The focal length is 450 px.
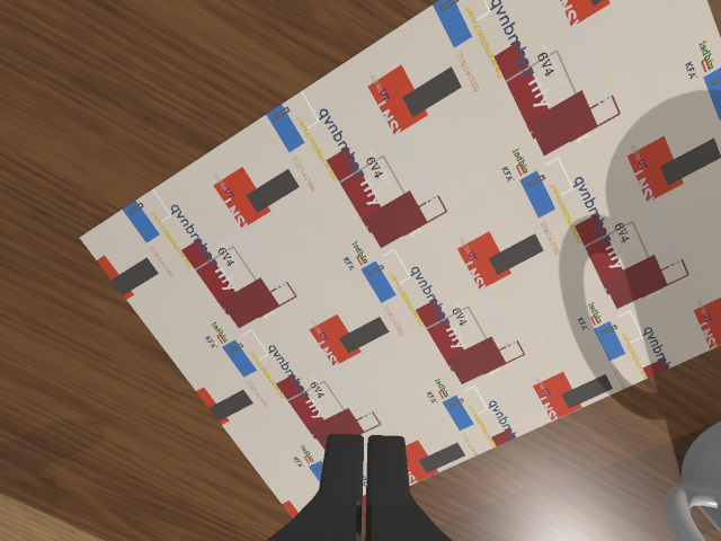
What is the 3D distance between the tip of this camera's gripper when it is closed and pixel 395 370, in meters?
0.116

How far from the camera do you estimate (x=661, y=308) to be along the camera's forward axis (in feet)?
0.735

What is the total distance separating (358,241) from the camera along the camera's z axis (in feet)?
0.726

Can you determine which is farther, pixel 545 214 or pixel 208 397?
pixel 208 397

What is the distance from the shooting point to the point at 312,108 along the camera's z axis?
0.205 metres

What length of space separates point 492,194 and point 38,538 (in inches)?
75.97

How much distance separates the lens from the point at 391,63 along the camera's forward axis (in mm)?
199

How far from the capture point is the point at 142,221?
22.3 centimetres

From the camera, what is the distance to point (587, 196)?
0.211 meters

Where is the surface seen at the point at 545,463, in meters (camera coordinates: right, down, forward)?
(0.103, 0.108, 0.252)

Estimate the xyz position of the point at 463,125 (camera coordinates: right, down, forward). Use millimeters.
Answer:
(47, -65, 204)

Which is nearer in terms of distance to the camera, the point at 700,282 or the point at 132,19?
the point at 132,19

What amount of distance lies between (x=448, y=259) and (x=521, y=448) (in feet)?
0.381

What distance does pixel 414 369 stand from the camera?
23.9 centimetres

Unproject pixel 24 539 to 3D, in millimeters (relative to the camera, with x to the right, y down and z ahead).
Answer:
(-1110, 887, 1492)

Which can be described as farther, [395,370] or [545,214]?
[395,370]

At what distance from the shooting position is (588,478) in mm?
253

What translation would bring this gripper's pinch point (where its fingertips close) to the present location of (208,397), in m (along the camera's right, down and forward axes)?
(-0.085, 0.019, 0.124)

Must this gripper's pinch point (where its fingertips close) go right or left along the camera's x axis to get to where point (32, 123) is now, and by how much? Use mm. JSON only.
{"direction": "left", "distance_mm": 156}

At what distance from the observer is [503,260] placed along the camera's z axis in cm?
22.1

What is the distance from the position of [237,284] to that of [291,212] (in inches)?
1.86

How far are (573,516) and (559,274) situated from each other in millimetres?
148

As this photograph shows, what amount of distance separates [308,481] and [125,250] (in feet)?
0.533

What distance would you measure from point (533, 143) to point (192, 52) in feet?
0.520
